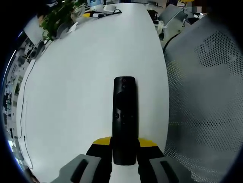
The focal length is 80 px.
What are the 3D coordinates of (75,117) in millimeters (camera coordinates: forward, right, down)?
(130, -98, 39)

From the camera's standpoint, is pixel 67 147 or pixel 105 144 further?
pixel 67 147

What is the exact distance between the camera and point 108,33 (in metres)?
0.20

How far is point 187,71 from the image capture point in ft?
0.35

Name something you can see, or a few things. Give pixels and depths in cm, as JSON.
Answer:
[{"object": "remote", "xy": [125, 114], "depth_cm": 11.3}]

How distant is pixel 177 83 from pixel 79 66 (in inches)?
8.67

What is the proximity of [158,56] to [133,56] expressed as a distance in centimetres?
6.2

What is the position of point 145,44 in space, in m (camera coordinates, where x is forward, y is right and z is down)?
(0.173, 0.051, -0.139)

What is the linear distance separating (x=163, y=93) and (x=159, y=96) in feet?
0.04

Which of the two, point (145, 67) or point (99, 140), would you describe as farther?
point (145, 67)

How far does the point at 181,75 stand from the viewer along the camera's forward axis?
0.12 m

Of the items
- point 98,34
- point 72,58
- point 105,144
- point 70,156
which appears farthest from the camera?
point 98,34

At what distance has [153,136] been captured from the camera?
117 millimetres

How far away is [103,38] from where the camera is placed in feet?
0.62

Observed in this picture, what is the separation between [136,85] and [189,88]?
96 millimetres

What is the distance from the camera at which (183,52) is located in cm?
11.0

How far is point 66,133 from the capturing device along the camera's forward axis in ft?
0.40

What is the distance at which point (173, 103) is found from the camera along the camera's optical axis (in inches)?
5.07
